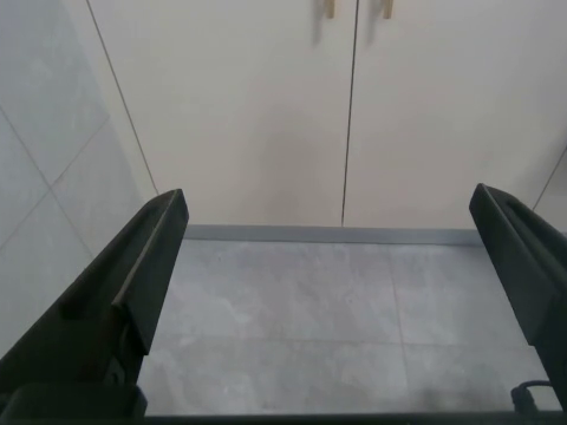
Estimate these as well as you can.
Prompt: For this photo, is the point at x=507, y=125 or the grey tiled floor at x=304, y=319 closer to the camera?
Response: The point at x=507, y=125.

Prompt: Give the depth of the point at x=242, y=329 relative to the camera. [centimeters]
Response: About 86.0 centimeters.

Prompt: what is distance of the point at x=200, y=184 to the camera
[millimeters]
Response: About 844 millimeters.

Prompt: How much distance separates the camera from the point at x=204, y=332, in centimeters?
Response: About 86.0 centimeters.

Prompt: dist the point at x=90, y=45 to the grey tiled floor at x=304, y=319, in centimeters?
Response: About 67.4 centimeters.

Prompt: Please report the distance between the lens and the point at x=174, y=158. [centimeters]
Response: About 79.8 centimeters.

